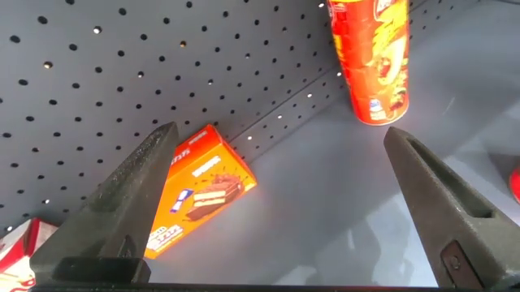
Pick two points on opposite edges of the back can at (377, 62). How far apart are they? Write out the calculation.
Physical span ≈ 7.6 cm
Edges: (340, 62), (408, 62)
Span in pixels = 408 - 340 = 68 px
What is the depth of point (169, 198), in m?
0.299
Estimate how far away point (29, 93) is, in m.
0.218
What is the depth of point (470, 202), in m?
0.080
